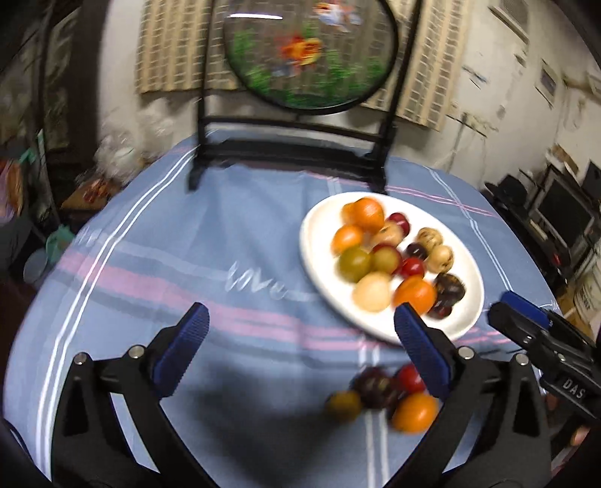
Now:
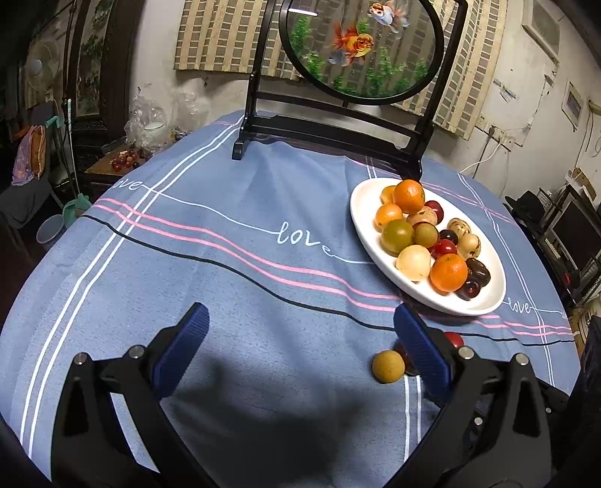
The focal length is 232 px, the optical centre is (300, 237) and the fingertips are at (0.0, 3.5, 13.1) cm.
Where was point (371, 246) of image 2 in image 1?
[323, 281]
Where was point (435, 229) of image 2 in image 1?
[396, 251]
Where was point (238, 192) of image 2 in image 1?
[189, 233]
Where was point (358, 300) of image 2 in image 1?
[312, 340]
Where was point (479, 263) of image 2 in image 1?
[452, 278]
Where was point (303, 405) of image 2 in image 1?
[260, 448]
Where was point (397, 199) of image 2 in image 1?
[356, 219]
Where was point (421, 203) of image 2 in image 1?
[380, 222]
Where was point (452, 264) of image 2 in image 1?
[416, 291]
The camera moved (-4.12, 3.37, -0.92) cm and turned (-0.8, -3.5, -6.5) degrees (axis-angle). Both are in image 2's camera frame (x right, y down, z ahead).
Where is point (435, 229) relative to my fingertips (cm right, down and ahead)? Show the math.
Same point in image 1: (396, 251)
Lens distortion: too large to triangulate
Estimated depth ≈ 22.2 cm
Right of the camera ≈ 14.7 cm
Down from the camera ≈ -1.0 cm
From the fingertips = (right, down, depth) − fingertips = (14.7, -1.0, 22.2) − (0.0, 3.5, 13.1) = (14.7, -4.5, 9.1) cm
Would closing now pinch that exact spot? no
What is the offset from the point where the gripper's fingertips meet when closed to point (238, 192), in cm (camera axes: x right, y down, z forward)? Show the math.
Same point in image 1: (189, 233)
Lens distortion: too large to triangulate
Estimated depth ≈ 29.0 cm
Right of the camera ≈ -8.1 cm
Down from the camera ≈ -6.0 cm
From the fingertips = (right, down, depth) − fingertips = (-8.1, -6.0, 29.0) − (0.0, 3.5, 13.1) = (-8.1, -9.5, 15.9) cm
Would closing now pinch that exact spot? no
